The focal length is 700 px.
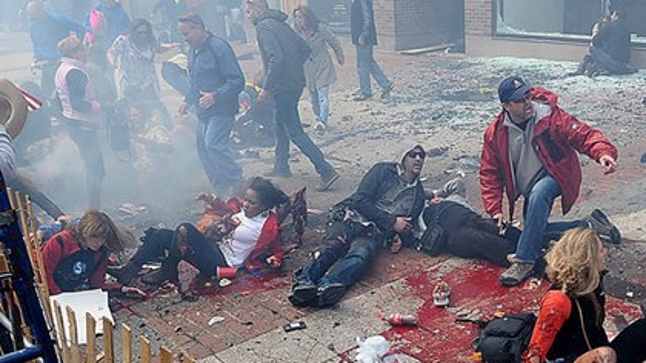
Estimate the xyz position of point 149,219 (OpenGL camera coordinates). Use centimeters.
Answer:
(-207, -45, -834)

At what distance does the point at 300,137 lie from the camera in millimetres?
8986

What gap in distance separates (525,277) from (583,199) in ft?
7.66

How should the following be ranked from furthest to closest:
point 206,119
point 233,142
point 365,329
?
point 233,142 > point 206,119 > point 365,329

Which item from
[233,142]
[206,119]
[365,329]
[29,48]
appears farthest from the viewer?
[29,48]

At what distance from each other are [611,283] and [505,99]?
68.1 inches

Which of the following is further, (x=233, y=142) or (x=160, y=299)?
(x=233, y=142)

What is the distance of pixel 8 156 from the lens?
4.98m

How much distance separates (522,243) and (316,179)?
3869mm

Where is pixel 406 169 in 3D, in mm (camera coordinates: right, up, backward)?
(795, 108, -6741)

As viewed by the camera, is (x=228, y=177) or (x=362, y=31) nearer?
(x=228, y=177)

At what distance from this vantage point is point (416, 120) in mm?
11573

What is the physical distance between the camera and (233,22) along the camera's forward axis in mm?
22416

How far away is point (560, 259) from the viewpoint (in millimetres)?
3878

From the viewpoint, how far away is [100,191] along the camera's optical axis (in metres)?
8.78

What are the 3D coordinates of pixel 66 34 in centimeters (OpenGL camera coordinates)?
(-454, 260, -1243)

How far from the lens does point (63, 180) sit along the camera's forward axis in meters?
9.63

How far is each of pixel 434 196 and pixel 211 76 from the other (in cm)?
320

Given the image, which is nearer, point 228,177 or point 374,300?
point 374,300

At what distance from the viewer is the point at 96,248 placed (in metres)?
5.82

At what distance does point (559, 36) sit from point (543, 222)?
34.4 ft

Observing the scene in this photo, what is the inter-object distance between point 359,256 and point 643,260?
2.42m

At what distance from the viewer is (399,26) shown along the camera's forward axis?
58.4 feet
